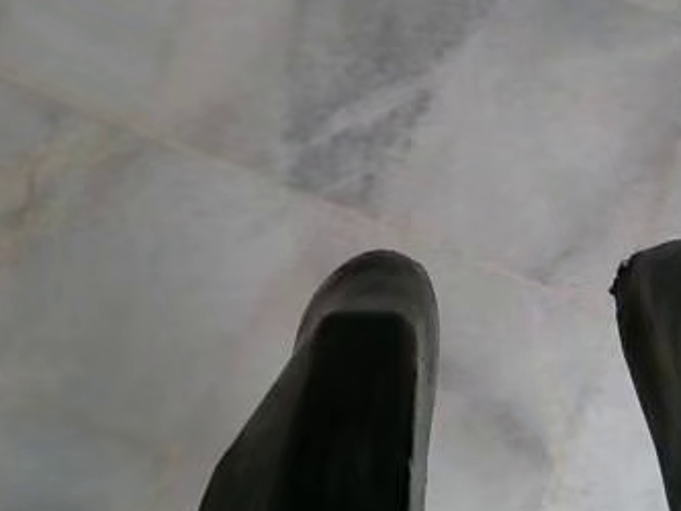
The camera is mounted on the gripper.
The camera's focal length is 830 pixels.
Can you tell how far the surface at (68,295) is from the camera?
69.3 centimeters

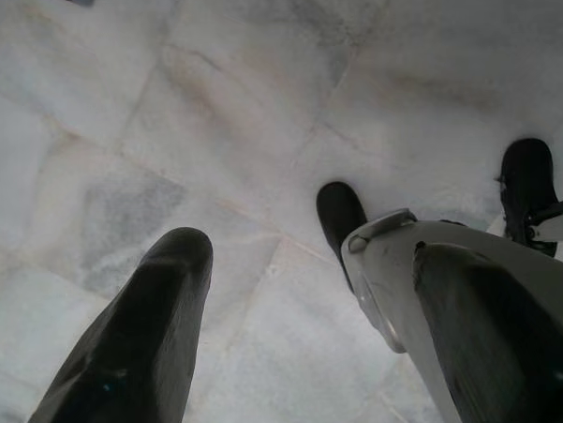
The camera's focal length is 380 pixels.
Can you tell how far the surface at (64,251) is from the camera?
68.0 centimeters

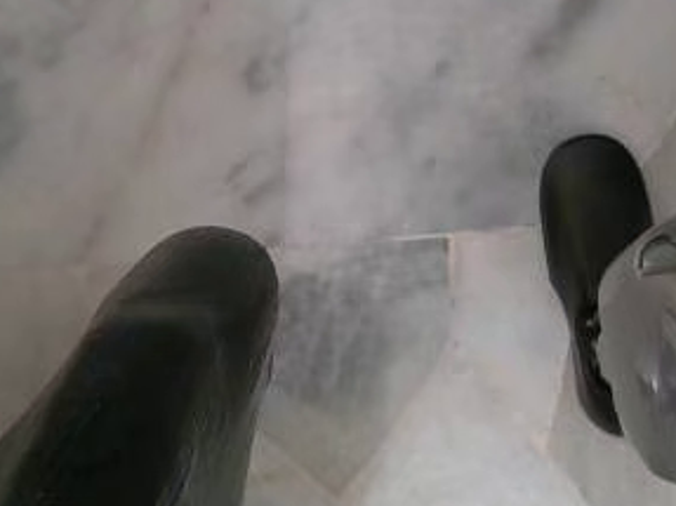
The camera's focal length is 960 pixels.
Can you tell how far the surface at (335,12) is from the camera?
64.7 centimeters

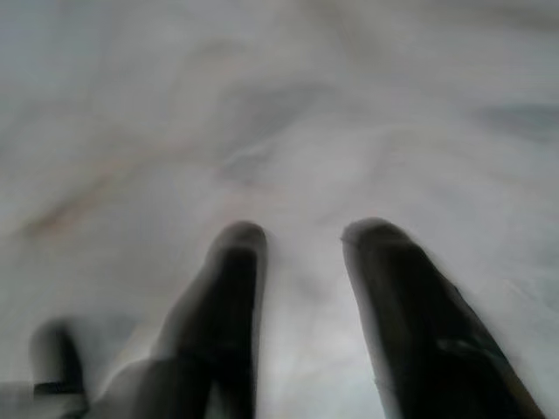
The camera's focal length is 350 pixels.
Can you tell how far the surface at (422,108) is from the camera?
79.7 centimeters

